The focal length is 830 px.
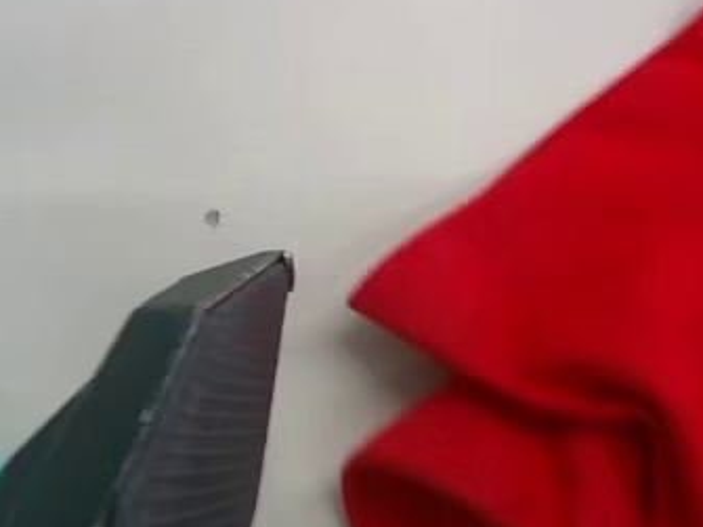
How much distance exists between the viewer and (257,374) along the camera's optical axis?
0.091 m

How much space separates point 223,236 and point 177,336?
7.6cm

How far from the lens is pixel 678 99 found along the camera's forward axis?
0.165 metres

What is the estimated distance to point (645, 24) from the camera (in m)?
0.176

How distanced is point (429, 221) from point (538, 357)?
0.122 ft

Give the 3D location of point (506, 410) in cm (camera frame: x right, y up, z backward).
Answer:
(2.3, -2.2, -12.2)

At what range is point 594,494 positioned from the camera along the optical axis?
0.367 feet

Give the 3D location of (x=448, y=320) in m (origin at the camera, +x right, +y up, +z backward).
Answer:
(0.015, -0.009, -0.129)

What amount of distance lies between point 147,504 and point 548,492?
0.068 metres

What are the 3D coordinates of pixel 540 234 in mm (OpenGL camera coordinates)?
(34, 5, -145)

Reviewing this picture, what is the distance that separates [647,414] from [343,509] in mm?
47

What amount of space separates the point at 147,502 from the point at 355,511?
0.215 feet

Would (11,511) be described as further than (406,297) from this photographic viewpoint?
No

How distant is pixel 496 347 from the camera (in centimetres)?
12.7

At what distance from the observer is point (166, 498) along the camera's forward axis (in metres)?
0.067

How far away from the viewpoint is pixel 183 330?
0.242ft

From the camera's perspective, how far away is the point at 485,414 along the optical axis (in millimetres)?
123

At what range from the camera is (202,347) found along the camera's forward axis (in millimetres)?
76

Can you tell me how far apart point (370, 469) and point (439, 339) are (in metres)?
0.022
